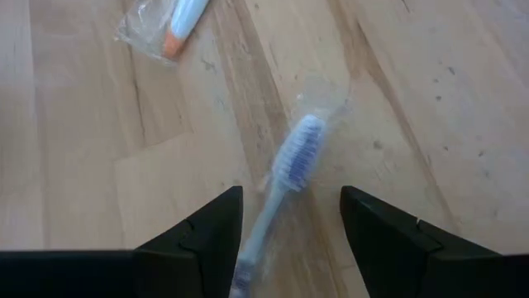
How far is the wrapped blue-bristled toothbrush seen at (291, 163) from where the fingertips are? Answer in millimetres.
14

